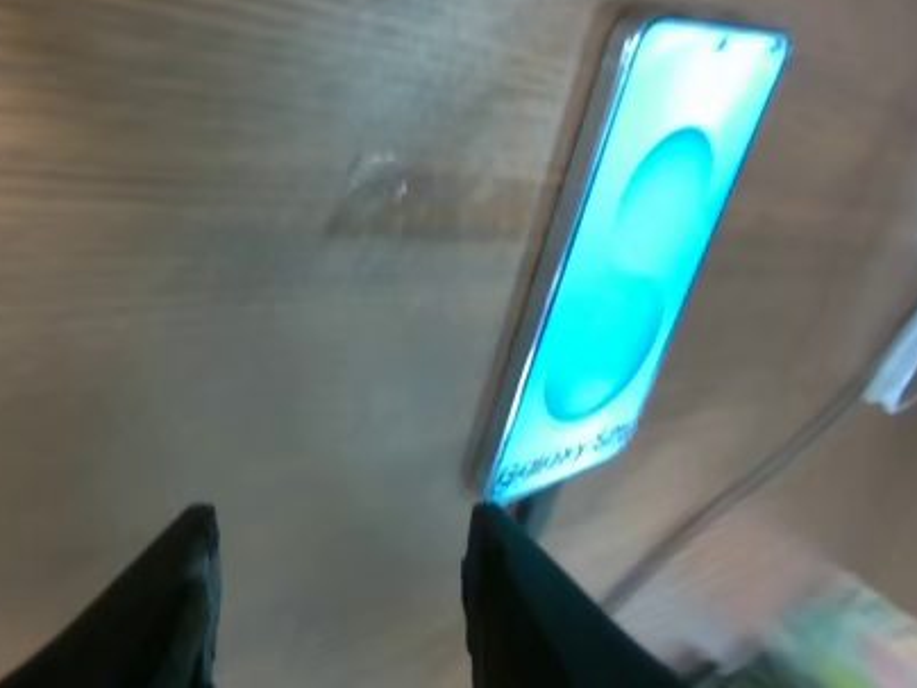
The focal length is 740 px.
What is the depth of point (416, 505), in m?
0.21
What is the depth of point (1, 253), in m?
0.11
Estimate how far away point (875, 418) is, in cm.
50.7
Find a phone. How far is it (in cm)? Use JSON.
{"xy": [693, 71], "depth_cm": 18.1}
